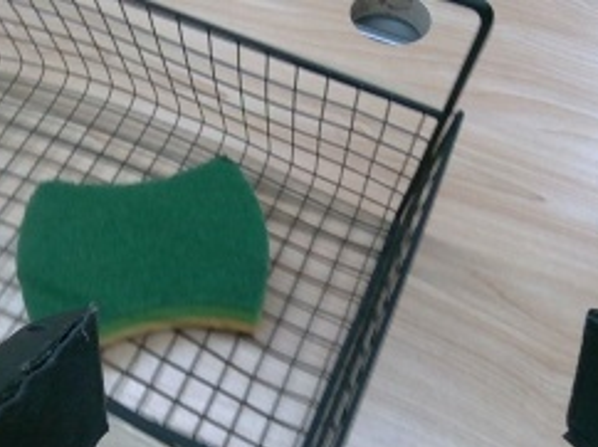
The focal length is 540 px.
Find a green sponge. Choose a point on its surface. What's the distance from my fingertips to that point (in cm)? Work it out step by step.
Where the fingertips would meet: pixel (330, 327), depth ≈ 11.2 cm
Green sponge: pixel (147, 250), depth ≈ 21.5 cm
Ahead = object depth − fingertip depth = 21.5 − 11.2 = 10.3 cm
Right of the fingertips ≈ -6.5 cm
Down from the fingertips ≈ -2.5 cm
Straight-line distance = √(ahead² + right² + down²) = √(10.3² + (-6.5)² + (-2.5)²) = 12.4 cm
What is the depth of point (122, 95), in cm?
28.6
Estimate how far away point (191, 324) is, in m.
0.218
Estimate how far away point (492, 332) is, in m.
0.240
